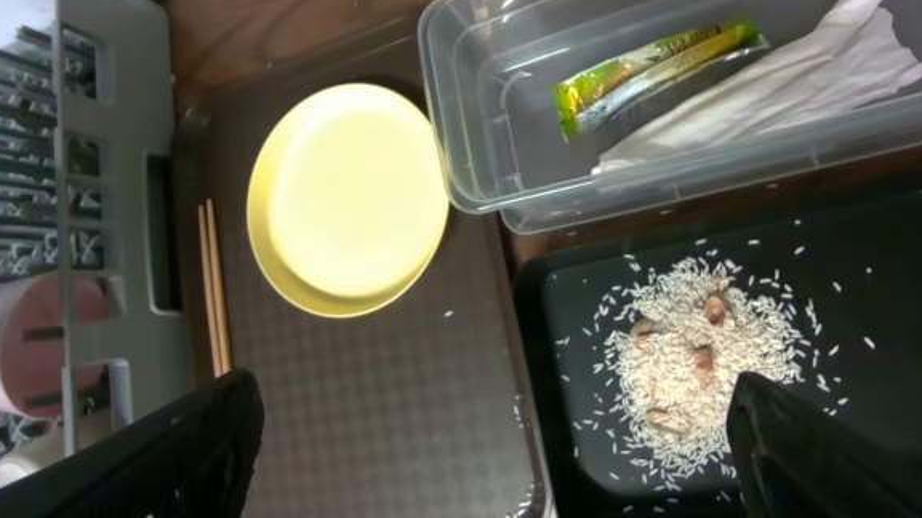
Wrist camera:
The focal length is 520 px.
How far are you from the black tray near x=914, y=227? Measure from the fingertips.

The fingertips are 32.3 cm from the black tray near x=914, y=227.

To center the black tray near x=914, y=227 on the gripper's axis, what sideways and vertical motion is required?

In the end effector's frame, pointing the fingers straight at the black tray near x=914, y=227 calls for a shift of 24.6 cm to the right and 5.3 cm down.

